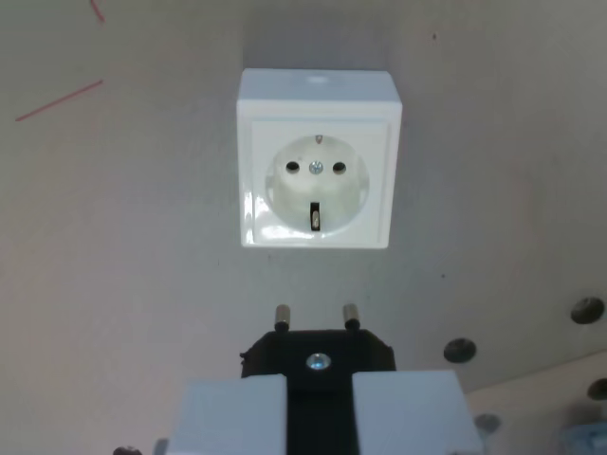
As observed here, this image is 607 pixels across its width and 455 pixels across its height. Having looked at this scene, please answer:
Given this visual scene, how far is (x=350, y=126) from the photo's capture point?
0.689ft

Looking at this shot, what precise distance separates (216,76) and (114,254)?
0.105 meters

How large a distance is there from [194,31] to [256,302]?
13.8 cm

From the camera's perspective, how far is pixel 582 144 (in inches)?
10.65

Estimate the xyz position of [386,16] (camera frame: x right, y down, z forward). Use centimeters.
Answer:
(3.2, -9.2, 24.0)

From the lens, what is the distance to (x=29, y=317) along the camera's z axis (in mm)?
308

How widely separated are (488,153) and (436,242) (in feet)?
0.166

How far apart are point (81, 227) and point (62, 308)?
0.051m

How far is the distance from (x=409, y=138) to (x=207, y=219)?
0.103m

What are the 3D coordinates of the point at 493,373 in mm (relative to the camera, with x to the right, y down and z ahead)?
(106, 76, 334)

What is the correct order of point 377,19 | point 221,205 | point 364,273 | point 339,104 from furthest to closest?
point 364,273 → point 221,205 → point 377,19 → point 339,104

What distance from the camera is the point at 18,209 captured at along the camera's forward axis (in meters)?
0.278

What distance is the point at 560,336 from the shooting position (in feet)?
1.061

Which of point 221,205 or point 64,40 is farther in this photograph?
point 221,205

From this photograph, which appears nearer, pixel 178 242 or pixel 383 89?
pixel 383 89

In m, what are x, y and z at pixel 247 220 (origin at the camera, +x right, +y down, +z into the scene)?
(-0.024, -0.008, 0.228)

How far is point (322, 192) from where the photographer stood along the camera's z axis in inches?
9.49

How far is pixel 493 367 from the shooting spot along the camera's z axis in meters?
0.332

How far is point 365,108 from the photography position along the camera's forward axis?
0.209m

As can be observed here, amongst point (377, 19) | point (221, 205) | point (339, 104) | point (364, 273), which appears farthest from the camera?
point (364, 273)

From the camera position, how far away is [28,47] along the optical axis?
0.243 m

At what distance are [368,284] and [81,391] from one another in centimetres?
17.6

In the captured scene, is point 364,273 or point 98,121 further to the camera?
point 364,273
